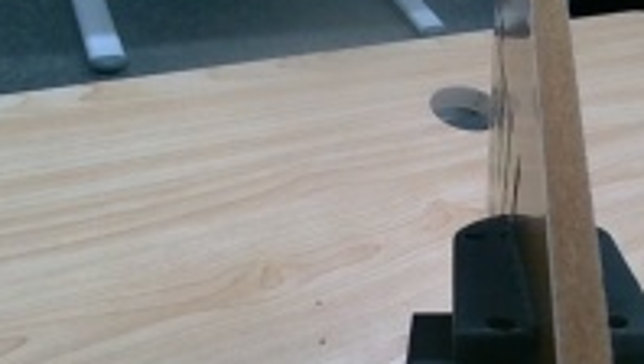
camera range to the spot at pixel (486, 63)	50.7 cm
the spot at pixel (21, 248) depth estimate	35.4 cm
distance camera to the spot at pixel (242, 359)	31.3 cm
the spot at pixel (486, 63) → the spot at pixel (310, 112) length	14.4 cm
